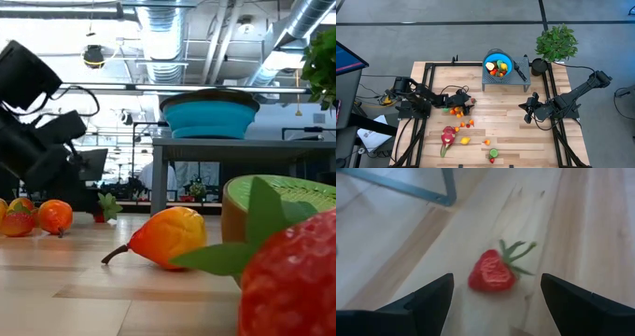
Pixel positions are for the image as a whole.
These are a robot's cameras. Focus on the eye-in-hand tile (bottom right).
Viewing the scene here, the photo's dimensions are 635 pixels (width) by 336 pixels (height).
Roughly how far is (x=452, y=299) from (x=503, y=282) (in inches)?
1.64

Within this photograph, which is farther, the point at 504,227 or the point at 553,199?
the point at 553,199

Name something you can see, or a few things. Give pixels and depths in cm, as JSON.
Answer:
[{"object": "small red strawberry", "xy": [492, 271], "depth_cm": 10.8}]

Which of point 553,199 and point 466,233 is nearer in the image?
point 466,233

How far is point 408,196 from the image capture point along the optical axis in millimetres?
182

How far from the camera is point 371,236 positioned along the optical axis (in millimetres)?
148

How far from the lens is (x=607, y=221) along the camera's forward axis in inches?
6.23

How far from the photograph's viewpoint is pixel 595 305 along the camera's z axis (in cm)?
6.2

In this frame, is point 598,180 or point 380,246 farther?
point 598,180

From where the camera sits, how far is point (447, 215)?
164 millimetres

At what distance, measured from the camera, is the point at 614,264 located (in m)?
0.131

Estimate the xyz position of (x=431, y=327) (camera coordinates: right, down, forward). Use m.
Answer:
(-0.026, 0.035, 0.072)

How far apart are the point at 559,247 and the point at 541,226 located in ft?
0.091

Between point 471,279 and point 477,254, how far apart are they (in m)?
0.028

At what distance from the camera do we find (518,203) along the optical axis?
0.571 ft

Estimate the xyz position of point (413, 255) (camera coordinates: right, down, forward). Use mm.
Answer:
(-66, 2, 137)

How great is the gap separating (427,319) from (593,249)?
149 mm

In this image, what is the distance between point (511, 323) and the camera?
0.348 feet
